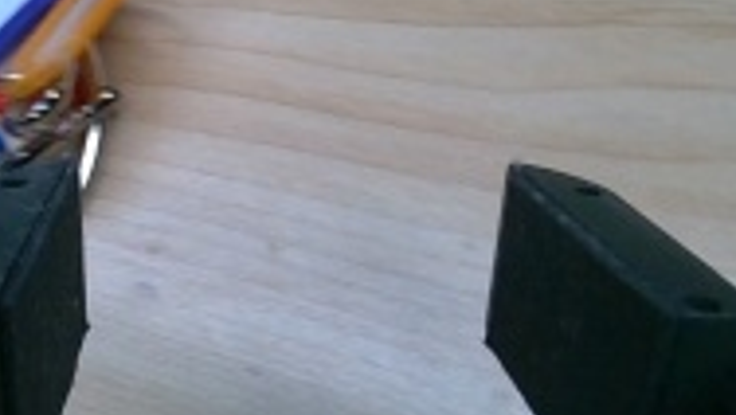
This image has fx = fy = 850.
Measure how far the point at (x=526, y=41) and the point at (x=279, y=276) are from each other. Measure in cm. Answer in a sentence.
The real-world distance between the point at (x=526, y=41) and the point at (x=279, y=276) is approximately 7.2 cm.
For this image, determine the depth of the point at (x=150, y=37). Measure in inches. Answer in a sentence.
The point at (x=150, y=37) sits 6.5 in from the camera.
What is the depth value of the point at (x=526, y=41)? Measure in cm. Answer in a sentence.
From the lens, the point at (x=526, y=41) is about 17.7 cm away.
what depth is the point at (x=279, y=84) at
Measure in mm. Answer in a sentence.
From the lens, the point at (x=279, y=84) is about 164 mm away.
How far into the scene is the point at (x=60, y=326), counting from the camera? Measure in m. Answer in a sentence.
From the lens, the point at (x=60, y=326) is about 0.086 m away.
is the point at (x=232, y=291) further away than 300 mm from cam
nope
